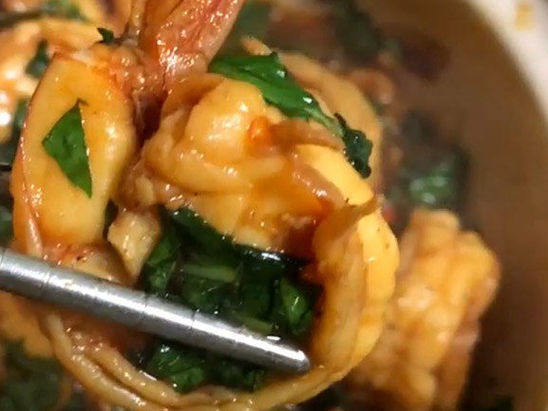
(1) Please estimate the real-world length of the chopped green herb located at (294, 100), taking its longest visible dimension. Give it in centimetres. Leave out the unit.
Solution: 2.6
